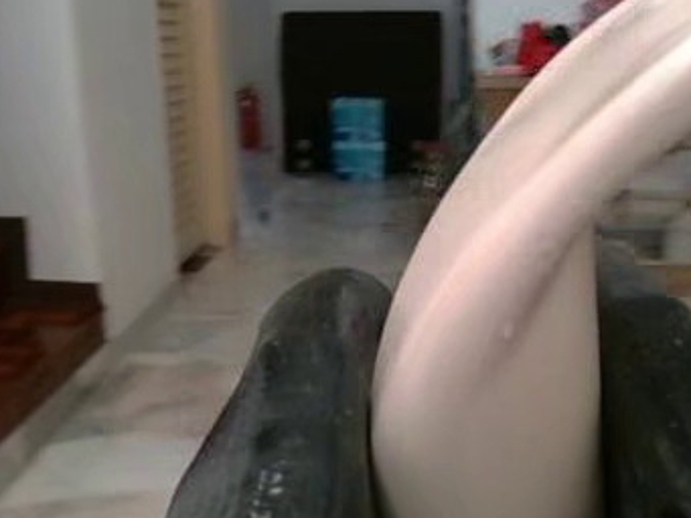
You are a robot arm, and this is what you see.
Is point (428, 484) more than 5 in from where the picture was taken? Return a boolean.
false

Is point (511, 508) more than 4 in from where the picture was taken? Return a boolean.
false

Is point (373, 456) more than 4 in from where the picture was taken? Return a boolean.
false

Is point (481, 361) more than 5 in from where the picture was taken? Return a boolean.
false

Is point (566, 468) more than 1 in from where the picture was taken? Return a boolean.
true

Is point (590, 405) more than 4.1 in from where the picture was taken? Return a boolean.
false

